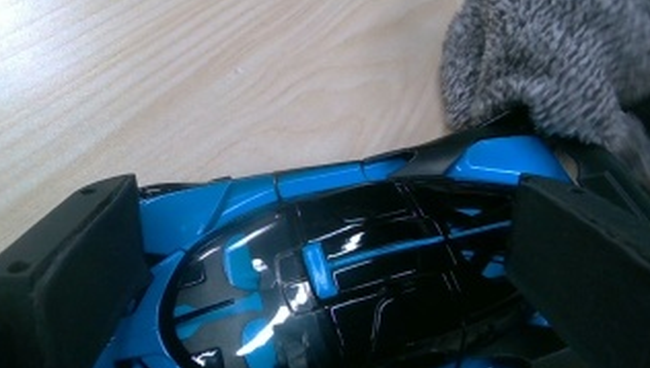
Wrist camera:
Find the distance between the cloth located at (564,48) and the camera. approx. 133 mm
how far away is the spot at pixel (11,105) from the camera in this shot approx. 136 mm
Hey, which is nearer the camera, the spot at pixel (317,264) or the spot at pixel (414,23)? the spot at pixel (317,264)
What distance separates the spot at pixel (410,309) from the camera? approx. 83 mm
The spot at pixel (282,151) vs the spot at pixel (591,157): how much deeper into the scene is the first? approx. 31 mm
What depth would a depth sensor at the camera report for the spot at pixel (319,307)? approx. 80 mm
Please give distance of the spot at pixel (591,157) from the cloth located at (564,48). approx. 36 mm
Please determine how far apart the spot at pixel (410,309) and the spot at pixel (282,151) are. approx. 78 mm
